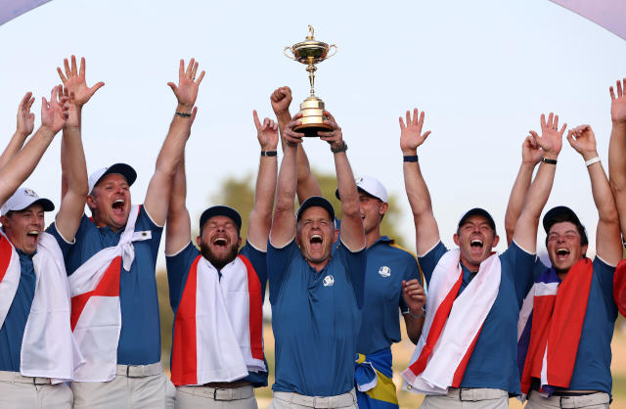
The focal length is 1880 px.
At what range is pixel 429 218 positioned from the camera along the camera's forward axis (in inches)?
498

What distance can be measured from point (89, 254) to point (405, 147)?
238 cm

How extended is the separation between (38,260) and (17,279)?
11.1 inches

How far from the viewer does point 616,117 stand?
496 inches

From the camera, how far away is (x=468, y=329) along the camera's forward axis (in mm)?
11922

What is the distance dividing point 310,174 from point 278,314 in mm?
2550

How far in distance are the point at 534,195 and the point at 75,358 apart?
10.7ft

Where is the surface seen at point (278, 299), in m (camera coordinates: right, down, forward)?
(-0.21, 0.59, 11.54)

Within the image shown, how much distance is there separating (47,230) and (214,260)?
1.27 metres

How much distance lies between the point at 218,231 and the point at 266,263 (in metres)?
0.42

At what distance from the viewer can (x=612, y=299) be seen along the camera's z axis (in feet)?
40.6

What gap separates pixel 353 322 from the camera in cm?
1137

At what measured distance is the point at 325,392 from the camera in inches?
436

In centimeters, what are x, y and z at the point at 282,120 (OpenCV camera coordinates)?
(-22, -59, 1323)

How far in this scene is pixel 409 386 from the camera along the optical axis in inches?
485

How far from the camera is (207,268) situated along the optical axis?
1258 centimetres

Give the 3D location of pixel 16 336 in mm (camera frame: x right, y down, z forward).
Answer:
(-1697, 752, 10742)

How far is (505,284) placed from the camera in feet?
39.9
